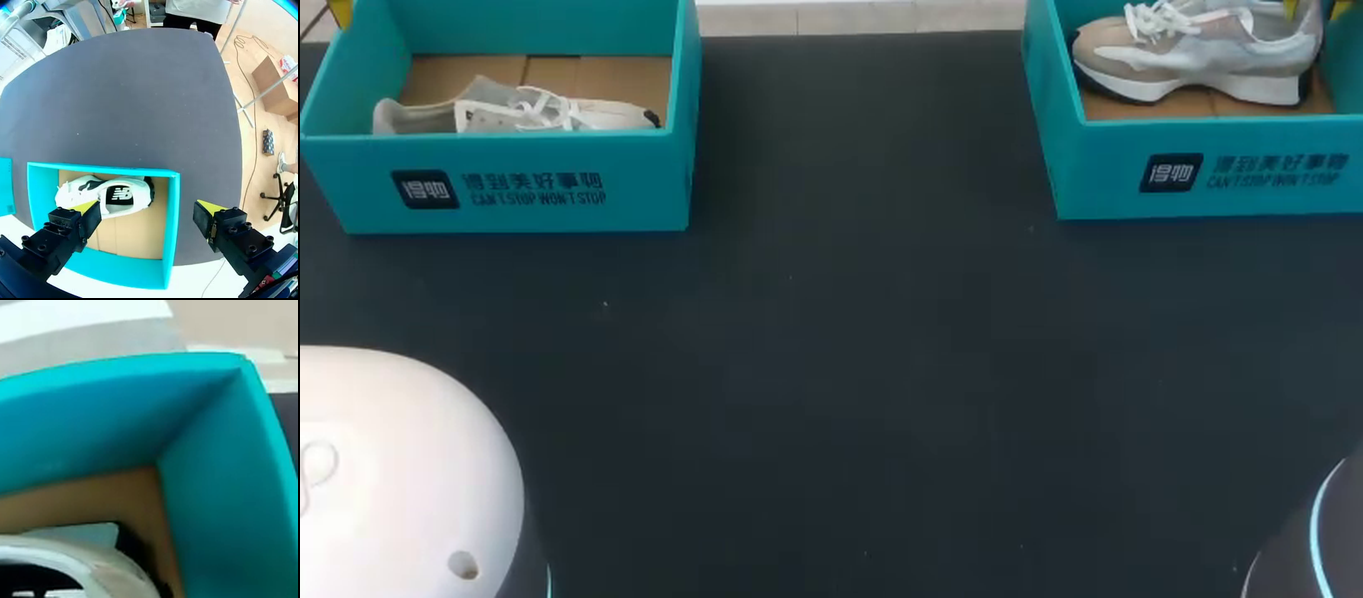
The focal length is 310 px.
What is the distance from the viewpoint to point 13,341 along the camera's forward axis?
23.7 centimetres

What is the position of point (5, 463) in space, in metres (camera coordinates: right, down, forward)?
(-0.069, 0.005, 0.136)

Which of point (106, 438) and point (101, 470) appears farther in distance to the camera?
point (101, 470)

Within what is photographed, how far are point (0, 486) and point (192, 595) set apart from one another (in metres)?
0.147

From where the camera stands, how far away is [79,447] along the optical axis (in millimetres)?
147

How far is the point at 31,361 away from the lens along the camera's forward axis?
0.234 m

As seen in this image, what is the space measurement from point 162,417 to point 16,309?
0.678ft

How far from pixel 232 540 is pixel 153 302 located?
240mm

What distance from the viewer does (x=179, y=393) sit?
0.375 feet

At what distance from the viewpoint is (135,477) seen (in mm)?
220

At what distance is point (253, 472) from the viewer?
0.106m

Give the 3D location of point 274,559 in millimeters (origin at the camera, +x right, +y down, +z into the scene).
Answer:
(46, 38, 99)

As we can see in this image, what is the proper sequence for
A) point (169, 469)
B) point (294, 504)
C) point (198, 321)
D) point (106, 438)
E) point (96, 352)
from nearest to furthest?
point (294, 504) → point (106, 438) → point (169, 469) → point (96, 352) → point (198, 321)

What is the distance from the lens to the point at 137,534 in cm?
20.9

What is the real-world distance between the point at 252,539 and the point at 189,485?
0.060 m

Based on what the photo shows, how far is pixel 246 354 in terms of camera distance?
287 millimetres

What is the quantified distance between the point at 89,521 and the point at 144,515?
0.039 metres

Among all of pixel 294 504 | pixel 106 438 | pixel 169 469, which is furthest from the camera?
pixel 169 469

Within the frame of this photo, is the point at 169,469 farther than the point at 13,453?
Yes

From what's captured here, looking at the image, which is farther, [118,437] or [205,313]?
[205,313]

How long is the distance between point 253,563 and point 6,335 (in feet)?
0.835

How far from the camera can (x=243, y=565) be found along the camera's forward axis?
0.122 m

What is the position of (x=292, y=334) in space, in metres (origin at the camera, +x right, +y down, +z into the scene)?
(0.167, -0.141, 0.314)
